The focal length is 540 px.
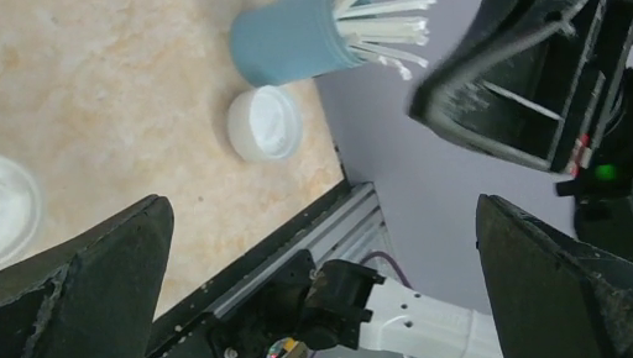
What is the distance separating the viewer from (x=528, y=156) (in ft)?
0.755

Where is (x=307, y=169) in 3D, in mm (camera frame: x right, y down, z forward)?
(-13, -15, 770)

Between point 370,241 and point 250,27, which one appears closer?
point 250,27

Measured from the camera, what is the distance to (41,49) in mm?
470

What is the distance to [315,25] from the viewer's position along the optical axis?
0.594 metres

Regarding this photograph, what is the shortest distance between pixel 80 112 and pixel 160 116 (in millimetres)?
90

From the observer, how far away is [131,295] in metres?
0.120

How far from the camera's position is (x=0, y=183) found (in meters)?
0.434

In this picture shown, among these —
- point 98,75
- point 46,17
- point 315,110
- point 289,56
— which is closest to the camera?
point 46,17

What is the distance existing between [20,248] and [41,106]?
12.3 cm

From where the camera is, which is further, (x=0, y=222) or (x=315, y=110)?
(x=315, y=110)

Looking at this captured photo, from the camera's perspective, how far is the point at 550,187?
29.99 inches

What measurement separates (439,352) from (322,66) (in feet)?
1.120

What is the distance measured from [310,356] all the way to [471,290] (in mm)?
317

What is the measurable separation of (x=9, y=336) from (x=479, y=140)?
17.9 cm

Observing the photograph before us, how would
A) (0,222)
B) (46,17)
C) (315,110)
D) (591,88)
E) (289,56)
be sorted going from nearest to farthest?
1. (591,88)
2. (0,222)
3. (46,17)
4. (289,56)
5. (315,110)

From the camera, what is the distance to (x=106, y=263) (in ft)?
0.349

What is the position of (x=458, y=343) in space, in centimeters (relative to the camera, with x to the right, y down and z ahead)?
(13.6, 15.8, 52.4)

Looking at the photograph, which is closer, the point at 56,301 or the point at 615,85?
the point at 56,301

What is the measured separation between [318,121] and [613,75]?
58.2 centimetres

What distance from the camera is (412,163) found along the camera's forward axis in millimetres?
860

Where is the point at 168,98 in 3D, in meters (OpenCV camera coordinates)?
(-0.161, -0.089, 0.581)

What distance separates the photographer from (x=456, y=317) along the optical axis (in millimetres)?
541
